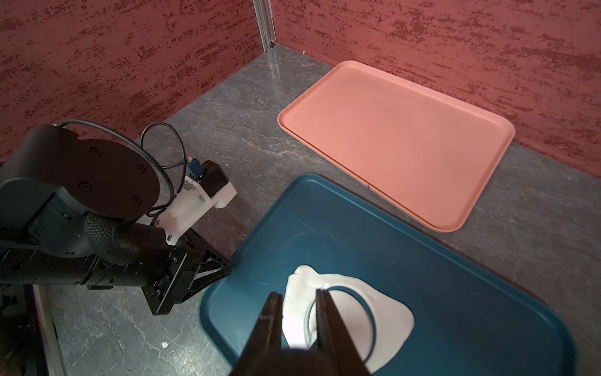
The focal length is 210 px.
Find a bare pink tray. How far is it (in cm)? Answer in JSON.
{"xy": [418, 144], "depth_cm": 39.2}
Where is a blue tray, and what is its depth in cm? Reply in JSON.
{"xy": [483, 331], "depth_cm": 24.6}
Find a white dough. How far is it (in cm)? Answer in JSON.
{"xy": [393, 316], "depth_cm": 25.9}
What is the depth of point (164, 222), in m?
0.218
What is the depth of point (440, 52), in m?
0.393
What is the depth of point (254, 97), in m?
0.529
